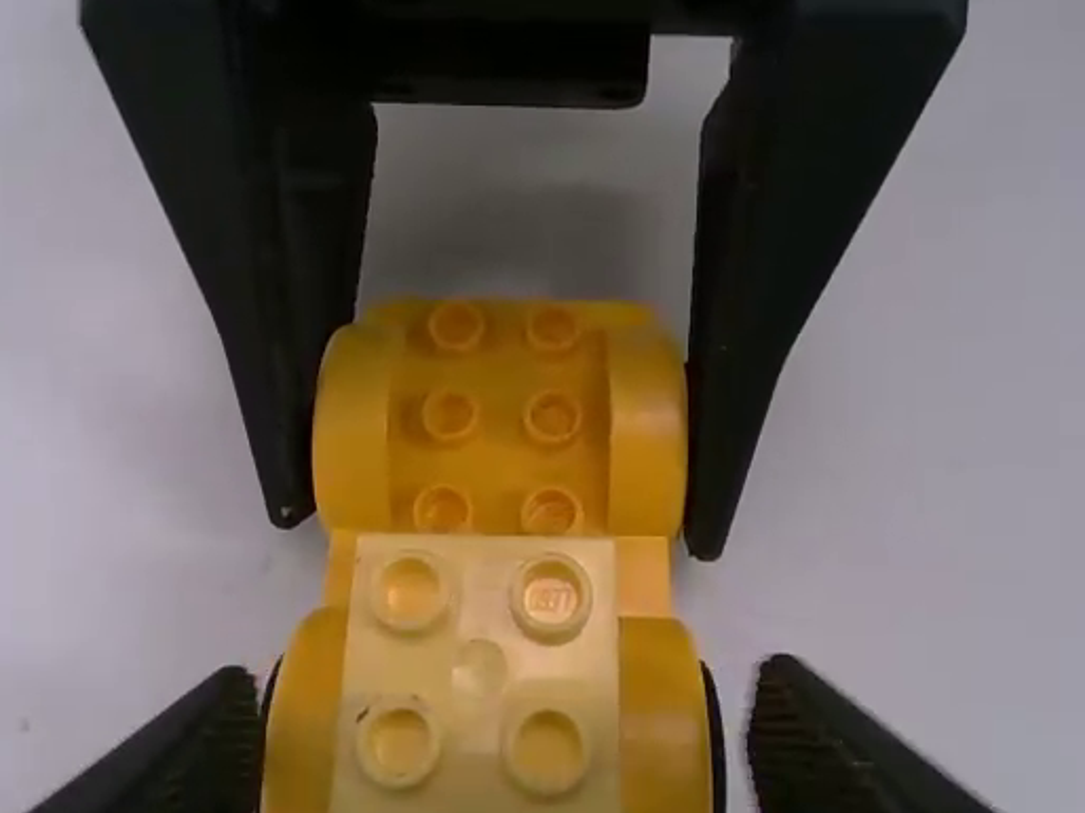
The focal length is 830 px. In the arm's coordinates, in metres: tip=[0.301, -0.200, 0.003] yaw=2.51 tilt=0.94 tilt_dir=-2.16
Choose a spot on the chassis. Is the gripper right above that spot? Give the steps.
Chassis: pixel (501, 433)
Where the gripper would land: (507, 708)
Offset right in the picture ≈ -0.001 m
Offset up in the picture ≈ 0.042 m
Picture right, in the arm's axes = (cos(yaw), sin(yaw)) = (cos(2.51), sin(2.51)) = (-0.807, 0.590)
Picture up, in the arm's axes = (-sin(yaw), cos(yaw)) = (-0.590, -0.807)
Move = offset right × picture right + offset up × picture up = -0.001 × (-0.807, 0.590) + 0.042 × (-0.590, -0.807) = (-0.024, -0.034) m
Goal = tip + move = (0.301, -0.200) + (-0.024, -0.034) = (0.277, -0.234) m
Distance to move = √((-0.024)² + (-0.034)²) = 0.042 m
Lined up (within 0.02 m)? 0.042 ≥ 0.02, so no
